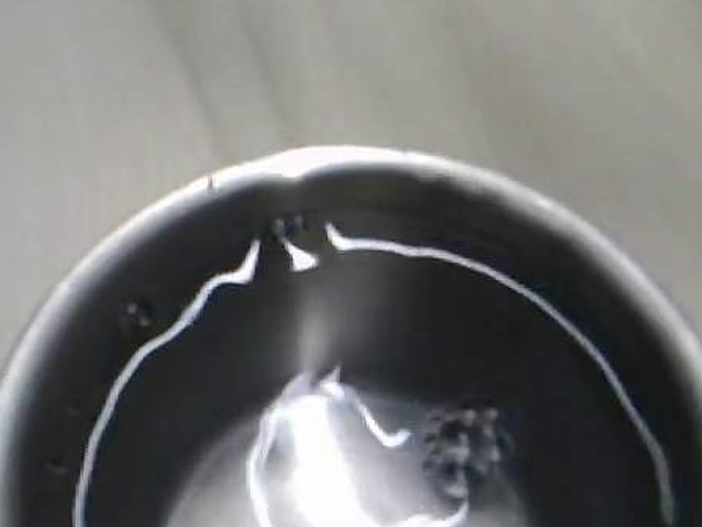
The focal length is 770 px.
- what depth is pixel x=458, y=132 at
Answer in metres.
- 0.223 m
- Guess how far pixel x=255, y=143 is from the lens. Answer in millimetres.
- 216 mm
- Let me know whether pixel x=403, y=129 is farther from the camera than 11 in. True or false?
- false
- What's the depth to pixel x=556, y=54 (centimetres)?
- 24.7 cm
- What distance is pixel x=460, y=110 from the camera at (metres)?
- 0.228 m
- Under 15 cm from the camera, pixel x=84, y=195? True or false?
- false
